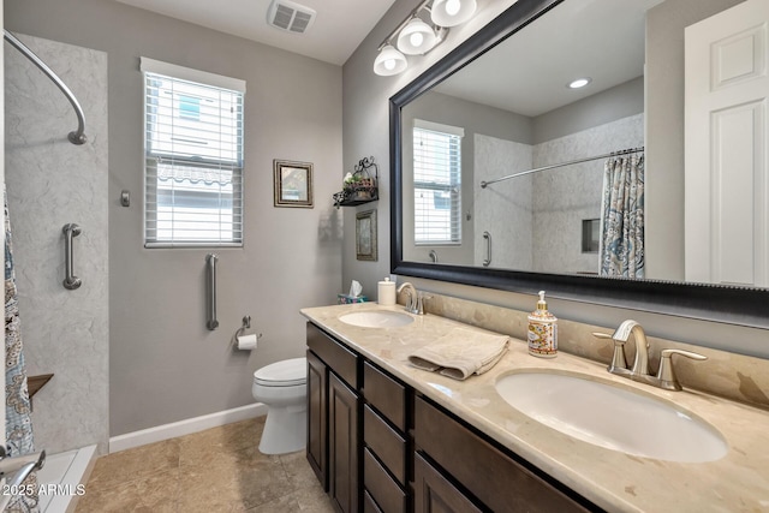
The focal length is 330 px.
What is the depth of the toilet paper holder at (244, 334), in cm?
232.2
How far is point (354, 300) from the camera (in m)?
2.229
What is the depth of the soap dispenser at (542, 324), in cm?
101.4
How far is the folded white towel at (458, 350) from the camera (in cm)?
98.0
